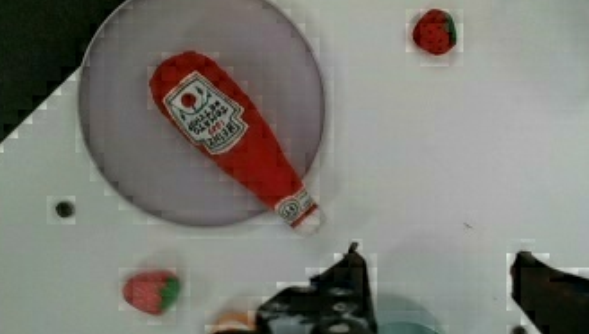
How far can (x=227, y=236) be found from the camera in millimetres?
573

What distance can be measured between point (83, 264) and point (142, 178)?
106 millimetres

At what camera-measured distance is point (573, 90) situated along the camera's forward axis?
55.2 cm

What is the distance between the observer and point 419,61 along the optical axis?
0.560m

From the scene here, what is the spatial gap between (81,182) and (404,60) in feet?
1.143

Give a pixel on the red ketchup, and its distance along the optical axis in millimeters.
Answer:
[234, 142], 508 millimeters

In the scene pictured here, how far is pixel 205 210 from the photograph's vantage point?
57.2 cm

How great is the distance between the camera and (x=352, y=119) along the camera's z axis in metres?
0.562

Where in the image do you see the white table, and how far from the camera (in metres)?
(448,128), 0.558 metres

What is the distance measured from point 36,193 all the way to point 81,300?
4.60 inches

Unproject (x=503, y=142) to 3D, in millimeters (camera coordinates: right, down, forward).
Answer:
(214, -25, 556)

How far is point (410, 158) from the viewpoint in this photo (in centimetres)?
56.1

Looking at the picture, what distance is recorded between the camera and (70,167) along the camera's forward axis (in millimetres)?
576

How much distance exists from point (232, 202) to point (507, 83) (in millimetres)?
306

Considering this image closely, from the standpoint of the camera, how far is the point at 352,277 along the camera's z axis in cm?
13.5

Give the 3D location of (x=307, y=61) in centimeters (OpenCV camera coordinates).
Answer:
(1.4, -10.5, 55.8)

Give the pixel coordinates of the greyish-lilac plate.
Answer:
[142, 74]
